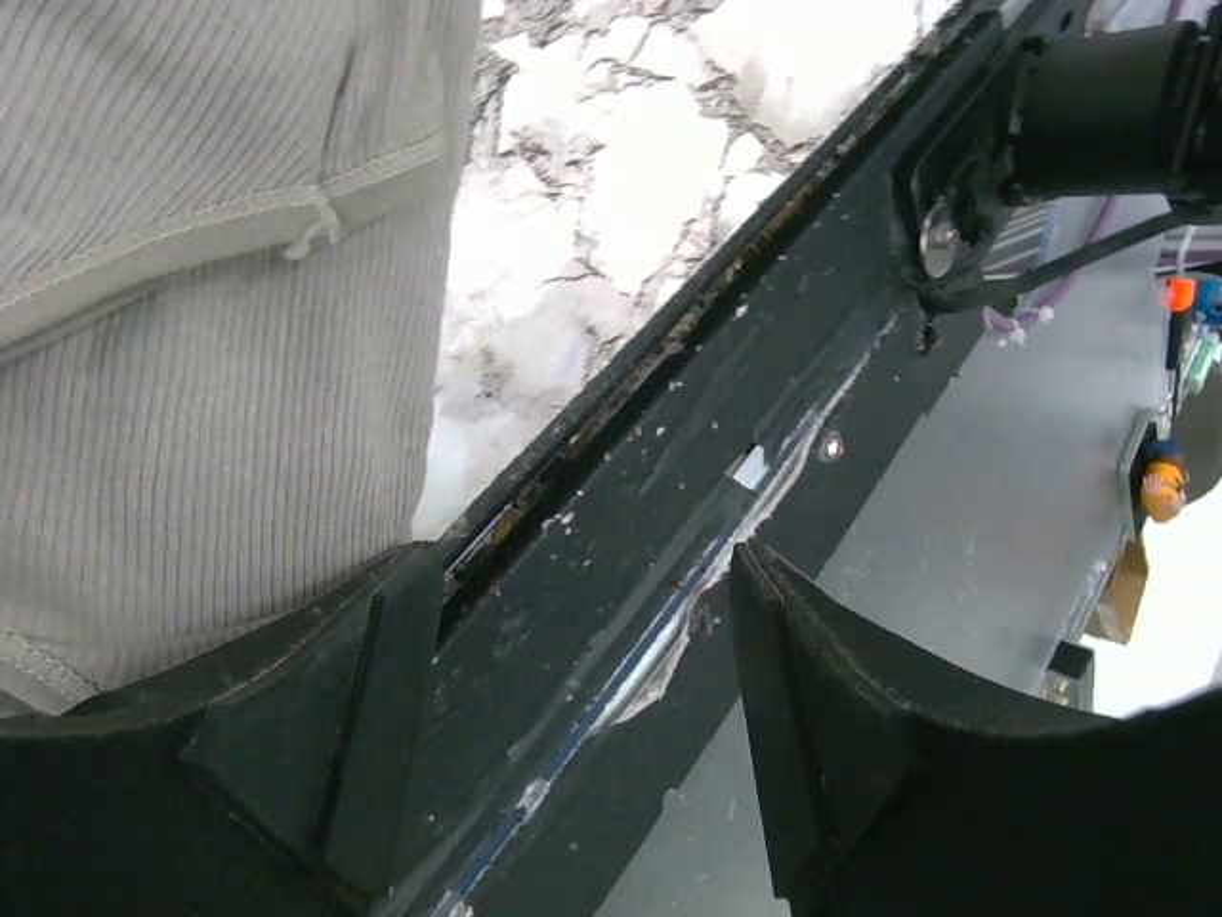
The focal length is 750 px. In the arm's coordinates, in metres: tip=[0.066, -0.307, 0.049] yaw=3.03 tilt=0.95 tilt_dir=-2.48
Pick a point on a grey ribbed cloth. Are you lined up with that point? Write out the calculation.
Grey ribbed cloth: at (231, 170)
Where the gripper would land, going straight down: (468, 515)
Error right in the picture ≈ -0.047 m
Error up in the picture ≈ 0.071 m
Picture right, in the arm's axes = (cos(yaw), sin(yaw)) = (cos(3.03), sin(3.03)) = (-0.994, 0.111)
Picture up, in the arm's axes = (-sin(yaw), cos(yaw)) = (-0.111, -0.994)
Move = error right · picture right + error up · picture up = -0.047 · (-0.994, 0.111) + 0.071 · (-0.111, -0.994) = (0.039, -0.076) m
Goal = tip + move = (0.066, -0.307) + (0.039, -0.076) = (0.105, -0.383) m
Distance to move = √(0.039² + (-0.076)²) = 0.085 m
Lined up (within 0.02 m)? 0.085 ≥ 0.02, so no
